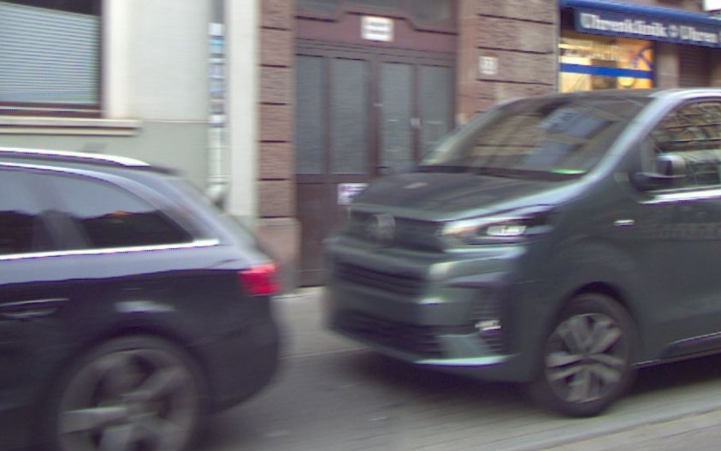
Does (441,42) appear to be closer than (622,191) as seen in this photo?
No

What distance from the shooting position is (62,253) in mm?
3368

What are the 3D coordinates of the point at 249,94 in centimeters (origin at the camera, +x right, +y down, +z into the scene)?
(-106, -119, 788)

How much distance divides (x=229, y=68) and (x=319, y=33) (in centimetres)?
123

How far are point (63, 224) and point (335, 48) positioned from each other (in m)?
5.56

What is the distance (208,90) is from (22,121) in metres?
1.74

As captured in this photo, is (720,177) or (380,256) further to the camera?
(720,177)

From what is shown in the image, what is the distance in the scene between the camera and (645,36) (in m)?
11.4

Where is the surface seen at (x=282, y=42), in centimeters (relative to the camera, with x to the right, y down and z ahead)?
(-76, -171, 803)

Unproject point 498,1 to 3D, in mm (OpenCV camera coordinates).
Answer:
(1552, -2442, 9538)

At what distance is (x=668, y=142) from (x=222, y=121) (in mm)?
3913

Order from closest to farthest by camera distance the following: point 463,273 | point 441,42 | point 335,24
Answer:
1. point 463,273
2. point 335,24
3. point 441,42

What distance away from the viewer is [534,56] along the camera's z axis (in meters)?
9.93

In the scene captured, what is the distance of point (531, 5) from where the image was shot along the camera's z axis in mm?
9859

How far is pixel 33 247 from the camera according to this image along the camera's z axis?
3477 millimetres

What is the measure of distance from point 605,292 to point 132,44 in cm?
456

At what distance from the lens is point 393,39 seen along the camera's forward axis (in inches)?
357

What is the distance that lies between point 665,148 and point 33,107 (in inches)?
204

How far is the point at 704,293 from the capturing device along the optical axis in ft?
17.7

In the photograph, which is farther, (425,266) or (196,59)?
(196,59)

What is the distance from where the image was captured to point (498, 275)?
14.8ft

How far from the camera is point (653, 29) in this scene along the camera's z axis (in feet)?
36.6

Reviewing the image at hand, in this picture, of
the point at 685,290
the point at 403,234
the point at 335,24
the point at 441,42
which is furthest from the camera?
the point at 441,42
